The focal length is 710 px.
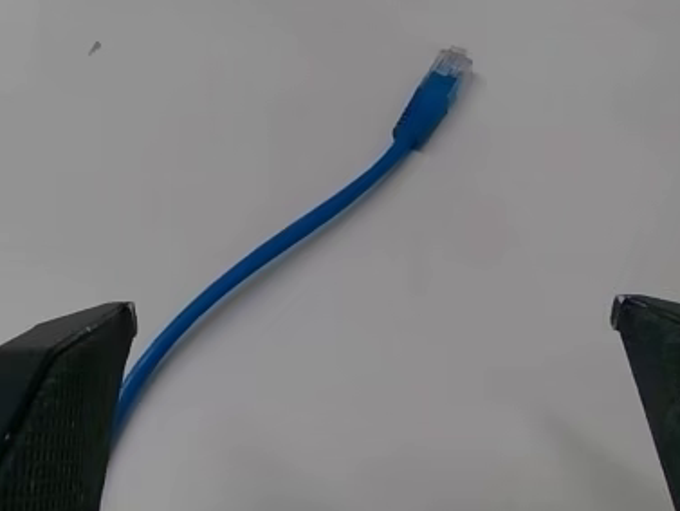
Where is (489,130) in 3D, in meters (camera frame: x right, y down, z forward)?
(0.048, -0.040, 0.234)

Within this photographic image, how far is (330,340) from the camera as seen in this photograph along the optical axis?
188 millimetres

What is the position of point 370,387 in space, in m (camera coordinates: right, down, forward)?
(0.007, 0.033, 0.179)

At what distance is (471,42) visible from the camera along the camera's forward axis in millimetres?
259

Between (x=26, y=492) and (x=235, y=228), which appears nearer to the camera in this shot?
(x=26, y=492)

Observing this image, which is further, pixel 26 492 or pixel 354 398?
pixel 354 398

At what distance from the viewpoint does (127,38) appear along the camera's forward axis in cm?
25.9

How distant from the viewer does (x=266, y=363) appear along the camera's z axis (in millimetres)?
184

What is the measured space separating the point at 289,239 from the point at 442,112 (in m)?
0.069

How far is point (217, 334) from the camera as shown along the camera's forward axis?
0.619 ft

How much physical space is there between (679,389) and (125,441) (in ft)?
0.415

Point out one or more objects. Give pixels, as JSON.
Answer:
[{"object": "cable", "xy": [278, 250]}]

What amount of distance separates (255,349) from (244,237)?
0.122 ft

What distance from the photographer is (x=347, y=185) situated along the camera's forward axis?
0.721ft

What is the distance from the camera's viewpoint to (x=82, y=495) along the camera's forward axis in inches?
3.08

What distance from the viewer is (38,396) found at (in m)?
0.069

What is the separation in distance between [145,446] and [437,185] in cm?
11.5
